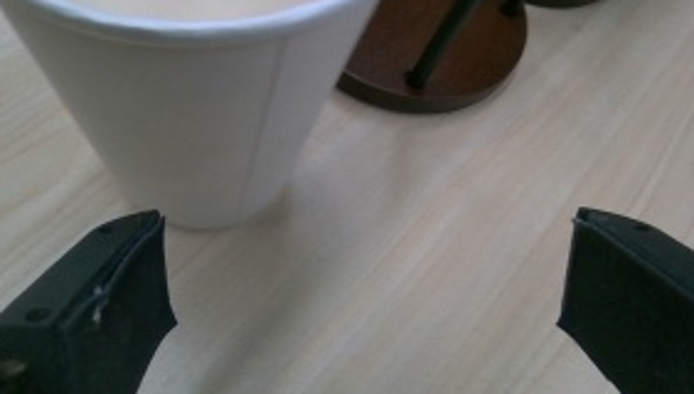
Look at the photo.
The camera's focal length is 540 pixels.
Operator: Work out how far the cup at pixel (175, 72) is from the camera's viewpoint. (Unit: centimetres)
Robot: 9.1 centimetres
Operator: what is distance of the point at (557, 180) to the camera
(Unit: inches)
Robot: 8.6 inches
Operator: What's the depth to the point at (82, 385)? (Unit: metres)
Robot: 0.067 metres
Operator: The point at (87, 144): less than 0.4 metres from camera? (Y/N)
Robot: Y
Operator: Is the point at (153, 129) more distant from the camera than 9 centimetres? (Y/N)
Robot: Y
